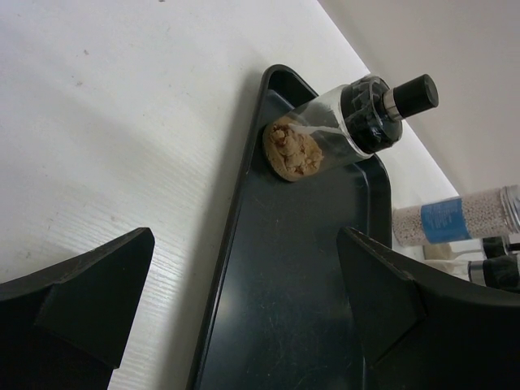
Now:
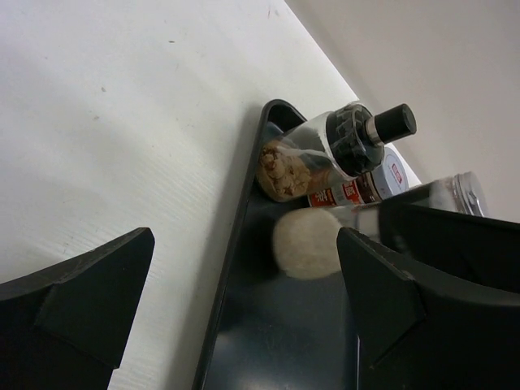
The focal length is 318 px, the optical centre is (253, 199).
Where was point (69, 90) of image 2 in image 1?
[47, 52]
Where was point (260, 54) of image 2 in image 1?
[259, 15]
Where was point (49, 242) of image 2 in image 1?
[33, 219]
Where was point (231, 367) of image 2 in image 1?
[233, 346]
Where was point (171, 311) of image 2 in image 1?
[169, 290]
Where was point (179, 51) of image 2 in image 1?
[170, 11]
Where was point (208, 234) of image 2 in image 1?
[206, 209]
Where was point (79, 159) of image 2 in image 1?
[62, 129]
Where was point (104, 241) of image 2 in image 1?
[93, 218]
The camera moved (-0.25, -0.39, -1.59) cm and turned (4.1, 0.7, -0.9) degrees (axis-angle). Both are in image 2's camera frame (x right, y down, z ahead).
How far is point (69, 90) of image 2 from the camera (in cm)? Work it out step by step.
Match in image 1: (47, 52)
Lens distortion: small
Without the rotation = (47, 52) rotated by (-4.1, -0.7, 0.9) degrees = (50, 75)
Disparity in x = 50 - 69 = -19 px
Pixels from centre = 50 - 253 = -203 px
Depth = (focal length * move right - pixels from centre * move ahead) / disparity = (318 * (-0.25) - (-203) * (-1.59)) / (-19) = (-79.5 - 322.77) / (-19) = -402.27 / (-19) = 21.2 cm
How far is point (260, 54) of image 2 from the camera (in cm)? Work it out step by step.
Match in image 1: (259, 15)
Lens distortion: small
Without the rotation = (259, 15) rotated by (-4.1, -0.7, 0.9) degrees = (258, 44)
Disparity in y = 44 - 54 = -10 px
Pixels from centre = 44 - 199 = -155 px
Depth = (focal length * move down - pixels from centre * move ahead) / disparity = (318 * (-0.39) - (-155) * (-1.59)) / (-10) = (-124.02 - 246.45) / (-10) = -370.47 / (-10) = 37.0 cm
